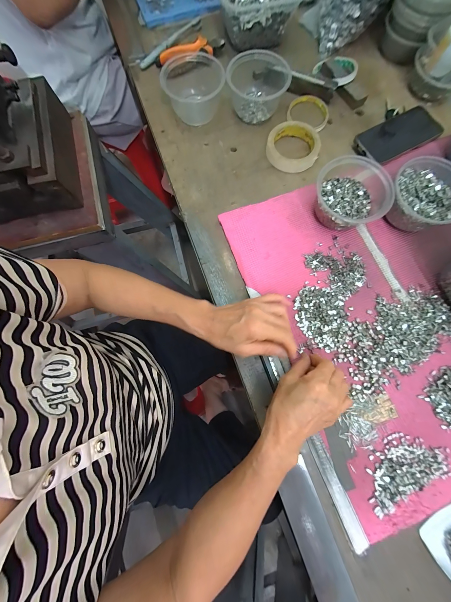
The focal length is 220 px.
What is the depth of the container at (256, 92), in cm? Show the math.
Edges: (257, 49), (257, 124)
Physical size ≈ 14.6 cm
Apparent size = 124 - 49 = 75 px
Depth = focal length · physical size / apparent size = 220 · 14.6 / 75 = 42.8 cm
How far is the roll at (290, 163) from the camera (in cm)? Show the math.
Edges: (266, 147), (320, 147)
Physical size ≈ 10.5 cm
Apparent size = 320 - 266 = 54 px
Depth = focal length · physical size / apparent size = 220 · 10.5 / 54 = 42.8 cm
